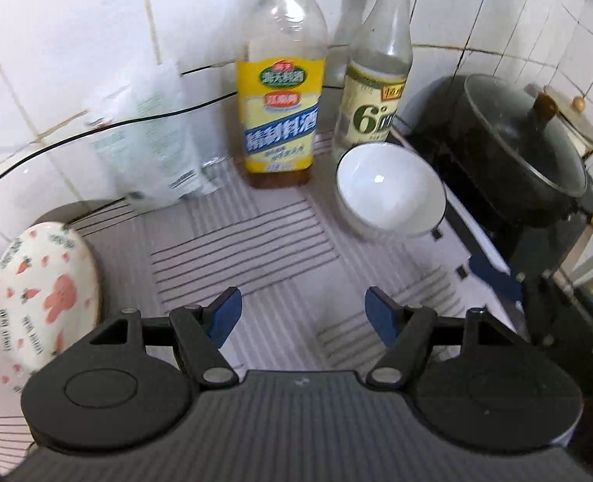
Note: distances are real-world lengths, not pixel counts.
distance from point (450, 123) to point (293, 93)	29 cm
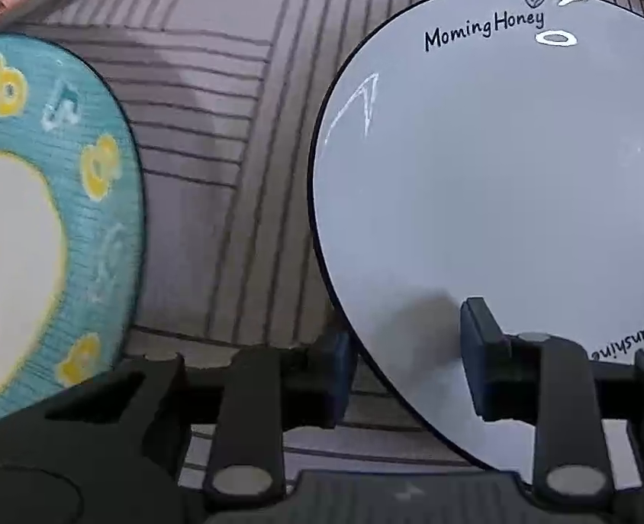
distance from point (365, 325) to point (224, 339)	7 cm
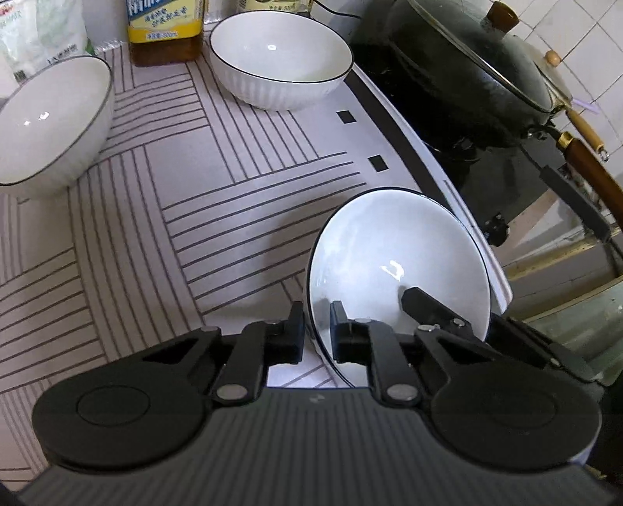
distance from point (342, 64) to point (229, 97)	10 cm
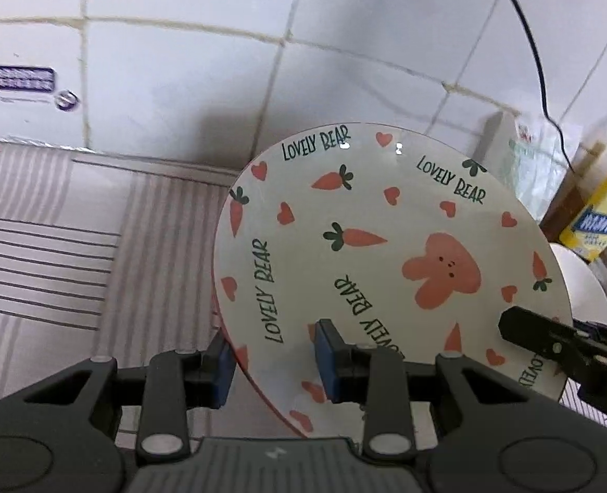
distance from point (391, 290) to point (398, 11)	20 cm
